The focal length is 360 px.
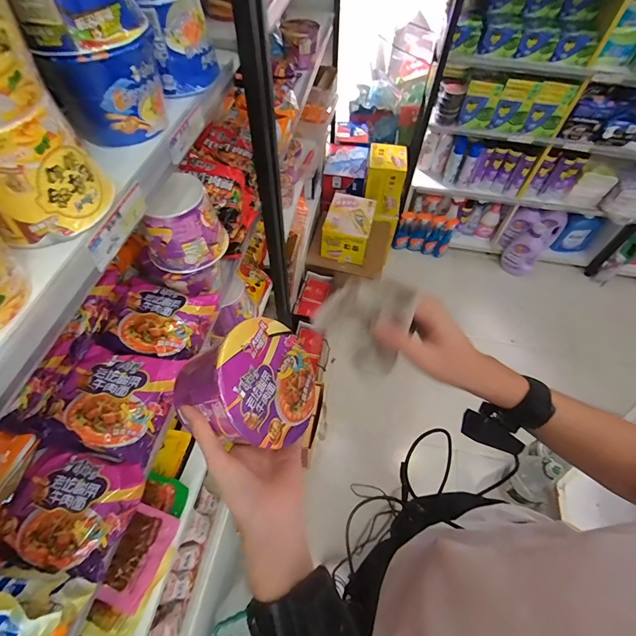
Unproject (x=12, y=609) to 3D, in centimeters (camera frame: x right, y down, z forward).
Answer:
(-29.7, 28.4, 35.4)

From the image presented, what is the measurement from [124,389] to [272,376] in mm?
273

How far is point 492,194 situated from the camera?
180.7 cm

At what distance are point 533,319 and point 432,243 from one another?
698 mm

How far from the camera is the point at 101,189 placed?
1.263ft

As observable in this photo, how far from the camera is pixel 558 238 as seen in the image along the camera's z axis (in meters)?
1.976

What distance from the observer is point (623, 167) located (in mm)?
1577

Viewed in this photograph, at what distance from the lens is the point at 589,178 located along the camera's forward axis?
5.297 feet

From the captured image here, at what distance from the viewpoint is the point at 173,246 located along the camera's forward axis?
0.557m

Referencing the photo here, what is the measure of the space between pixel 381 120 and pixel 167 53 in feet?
6.006

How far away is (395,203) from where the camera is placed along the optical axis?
1.820 m

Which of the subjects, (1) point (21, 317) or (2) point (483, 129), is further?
(2) point (483, 129)

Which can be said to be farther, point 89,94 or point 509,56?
point 509,56

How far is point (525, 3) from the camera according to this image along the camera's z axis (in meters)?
1.380

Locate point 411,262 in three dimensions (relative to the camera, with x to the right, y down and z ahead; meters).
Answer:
(0.536, -0.319, 2.085)

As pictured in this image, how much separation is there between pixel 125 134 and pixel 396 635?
657 mm

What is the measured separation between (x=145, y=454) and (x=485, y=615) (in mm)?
427

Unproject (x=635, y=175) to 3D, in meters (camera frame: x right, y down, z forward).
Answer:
(1.425, -0.640, 1.629)

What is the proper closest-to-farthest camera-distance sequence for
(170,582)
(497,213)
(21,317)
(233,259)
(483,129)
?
1. (21,317)
2. (233,259)
3. (170,582)
4. (483,129)
5. (497,213)

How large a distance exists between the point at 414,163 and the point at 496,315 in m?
0.911

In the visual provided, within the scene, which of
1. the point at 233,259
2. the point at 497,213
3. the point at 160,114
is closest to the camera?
the point at 160,114

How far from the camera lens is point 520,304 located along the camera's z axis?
203.8 cm

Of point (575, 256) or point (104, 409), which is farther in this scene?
point (575, 256)
